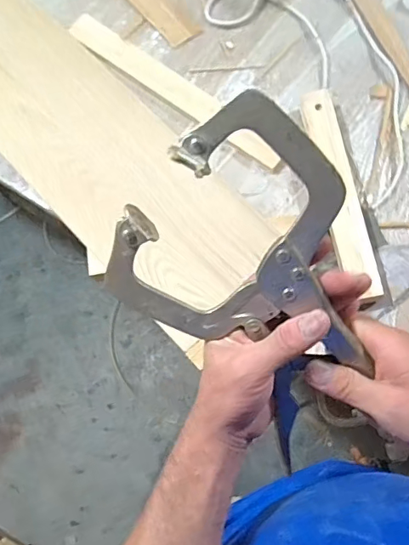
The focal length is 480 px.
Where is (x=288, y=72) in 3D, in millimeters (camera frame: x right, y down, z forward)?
(124, -283, 717)

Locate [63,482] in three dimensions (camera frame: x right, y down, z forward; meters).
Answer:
(-0.385, 0.582, 1.304)

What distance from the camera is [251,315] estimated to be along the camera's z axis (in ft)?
1.101

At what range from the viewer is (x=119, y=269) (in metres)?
0.326

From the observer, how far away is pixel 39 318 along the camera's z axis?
4.804 ft

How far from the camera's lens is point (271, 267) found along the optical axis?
31.8 centimetres

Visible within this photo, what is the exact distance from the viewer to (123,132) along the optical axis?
25.59 inches

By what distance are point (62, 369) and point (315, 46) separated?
108.1 cm

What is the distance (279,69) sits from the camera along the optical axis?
721 mm

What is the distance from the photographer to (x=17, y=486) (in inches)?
51.96

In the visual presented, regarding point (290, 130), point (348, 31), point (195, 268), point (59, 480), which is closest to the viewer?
point (290, 130)

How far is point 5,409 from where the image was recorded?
1.391 metres

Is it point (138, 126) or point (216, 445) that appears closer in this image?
point (216, 445)

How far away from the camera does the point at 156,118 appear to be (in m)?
0.648

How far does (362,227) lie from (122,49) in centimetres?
43.2

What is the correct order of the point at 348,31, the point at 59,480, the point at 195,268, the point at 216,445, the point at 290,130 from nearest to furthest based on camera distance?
the point at 290,130 < the point at 216,445 < the point at 195,268 < the point at 348,31 < the point at 59,480

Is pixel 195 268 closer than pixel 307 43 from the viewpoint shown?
Yes

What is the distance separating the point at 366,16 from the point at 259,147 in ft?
0.923

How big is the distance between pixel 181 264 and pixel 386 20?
1.631ft

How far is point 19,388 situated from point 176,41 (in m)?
1.061

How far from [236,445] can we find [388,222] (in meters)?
0.405

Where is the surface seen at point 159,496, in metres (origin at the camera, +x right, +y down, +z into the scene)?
(-0.032, 0.164, 0.339)

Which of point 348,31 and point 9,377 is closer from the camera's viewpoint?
point 348,31
